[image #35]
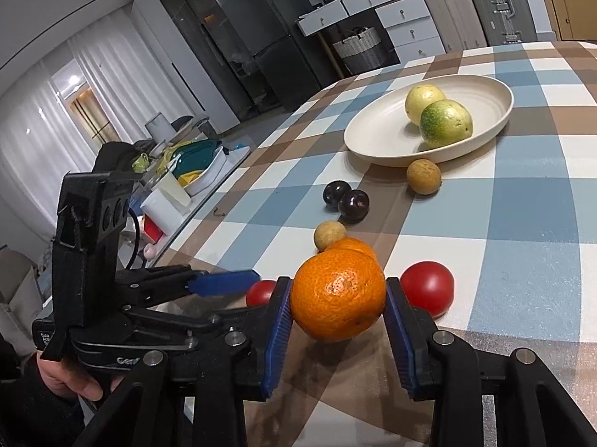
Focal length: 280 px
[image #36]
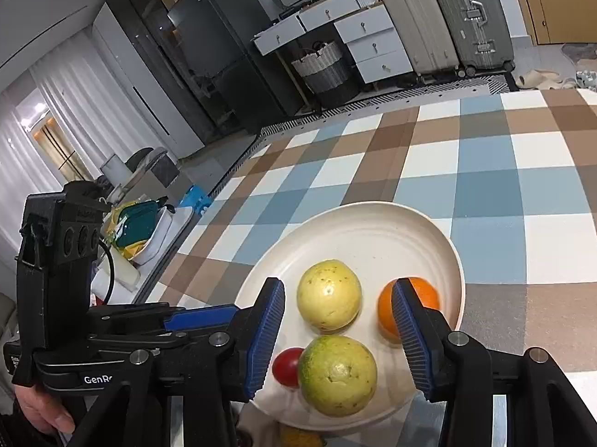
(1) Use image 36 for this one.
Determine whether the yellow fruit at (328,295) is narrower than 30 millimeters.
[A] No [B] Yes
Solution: A
